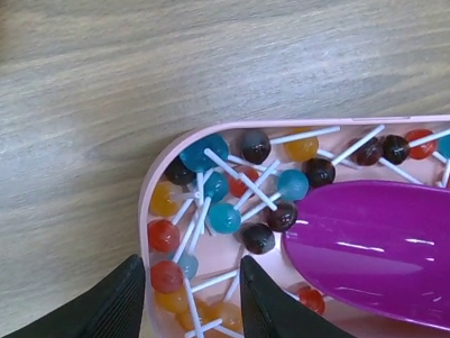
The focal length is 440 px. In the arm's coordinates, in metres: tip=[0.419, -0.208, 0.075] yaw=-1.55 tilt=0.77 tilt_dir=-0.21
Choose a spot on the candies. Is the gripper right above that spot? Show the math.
Candies: pixel (225, 218)
Where the gripper would land: (174, 243)
Offset right in the image ≈ 0.023 m
Offset up in the image ≈ 0.009 m
Image right, in the arm's axes = (cos(yaw), sin(yaw)) = (cos(-1.55), sin(-1.55)) = (0.021, -1.000)
Image up, in the arm's axes = (-sin(yaw), cos(yaw)) = (1.000, 0.021)
Move = offset right × image right + offset up × image up = 0.023 × (0.021, -1.000) + 0.009 × (1.000, 0.021) = (0.009, -0.023) m
New position = tip + move = (0.419, -0.208) + (0.009, -0.023) = (0.428, -0.231) m
Distance to move = √(0.009² + (-0.023)²) = 0.025 m
Lined up (within 0.02 m)? 0.025 ≥ 0.02, so no
